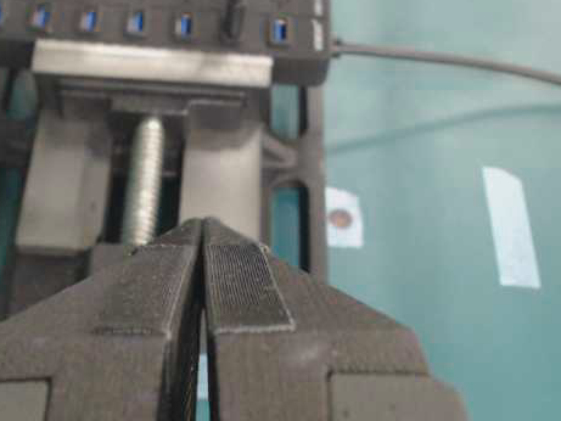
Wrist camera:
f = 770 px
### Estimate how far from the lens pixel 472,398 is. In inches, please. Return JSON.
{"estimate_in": 12.3}

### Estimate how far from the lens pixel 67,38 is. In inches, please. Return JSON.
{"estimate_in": 12.2}

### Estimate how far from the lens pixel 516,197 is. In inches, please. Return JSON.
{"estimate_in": 14.3}

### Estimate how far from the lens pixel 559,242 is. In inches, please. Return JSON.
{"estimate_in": 13.9}

